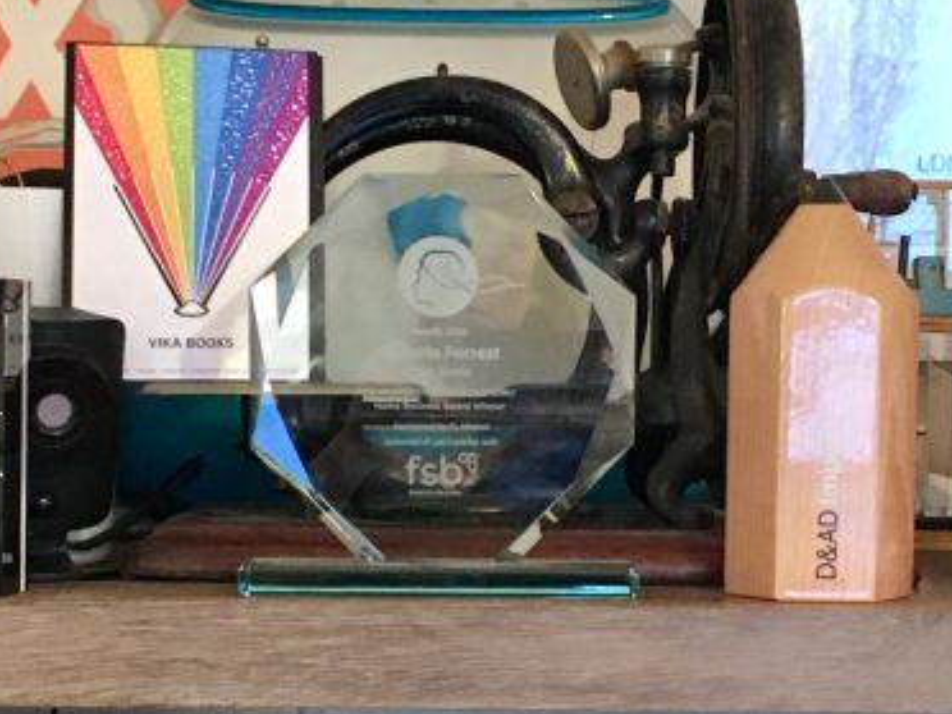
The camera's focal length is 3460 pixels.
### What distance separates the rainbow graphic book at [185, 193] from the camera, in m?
1.402m

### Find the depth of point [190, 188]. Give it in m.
1.402m

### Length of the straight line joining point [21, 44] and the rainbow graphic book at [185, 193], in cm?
21.4cm

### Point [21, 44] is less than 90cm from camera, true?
Nope

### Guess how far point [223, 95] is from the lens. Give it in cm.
140.4cm

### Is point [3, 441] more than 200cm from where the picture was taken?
Nope

